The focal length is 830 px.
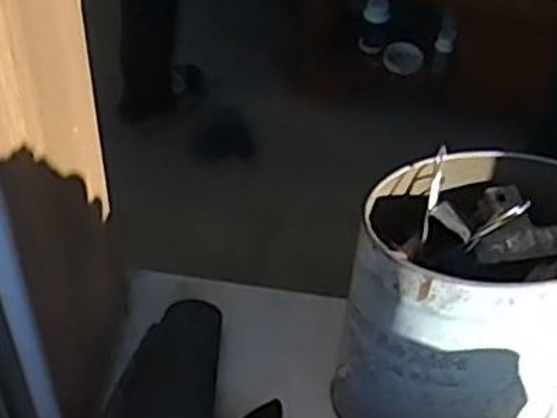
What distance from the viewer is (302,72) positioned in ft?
6.398

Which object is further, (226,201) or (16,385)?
(226,201)

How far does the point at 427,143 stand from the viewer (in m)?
1.926

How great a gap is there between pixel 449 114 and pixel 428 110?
5.1cm

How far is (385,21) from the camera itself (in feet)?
5.968

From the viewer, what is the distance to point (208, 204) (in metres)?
1.813

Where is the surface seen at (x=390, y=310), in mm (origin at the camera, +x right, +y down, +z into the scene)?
(48, 43, 355)

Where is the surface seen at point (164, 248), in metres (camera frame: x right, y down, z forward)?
(-0.243, 0.084, 1.787)

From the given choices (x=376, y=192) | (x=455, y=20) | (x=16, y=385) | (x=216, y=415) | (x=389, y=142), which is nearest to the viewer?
(x=16, y=385)

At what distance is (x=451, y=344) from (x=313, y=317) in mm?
152

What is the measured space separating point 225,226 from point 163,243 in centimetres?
14.1

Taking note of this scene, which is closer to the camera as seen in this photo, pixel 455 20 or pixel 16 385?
pixel 16 385

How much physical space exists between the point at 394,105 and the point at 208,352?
1559 millimetres

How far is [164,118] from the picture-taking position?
1.757 metres

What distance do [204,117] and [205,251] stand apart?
0.963 ft

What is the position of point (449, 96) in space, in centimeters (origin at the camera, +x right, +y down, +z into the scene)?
(38.8, -25.6, 185.8)

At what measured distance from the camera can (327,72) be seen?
1.934 metres

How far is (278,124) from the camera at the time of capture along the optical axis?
6.689 feet

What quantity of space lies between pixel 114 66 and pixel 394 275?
5.102ft

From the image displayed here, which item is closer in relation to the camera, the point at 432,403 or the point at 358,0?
the point at 432,403

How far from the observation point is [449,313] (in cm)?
33.9

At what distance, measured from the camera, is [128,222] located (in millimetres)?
1751

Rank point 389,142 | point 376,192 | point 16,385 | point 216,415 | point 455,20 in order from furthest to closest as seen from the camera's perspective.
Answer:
point 389,142 > point 455,20 > point 216,415 > point 376,192 > point 16,385
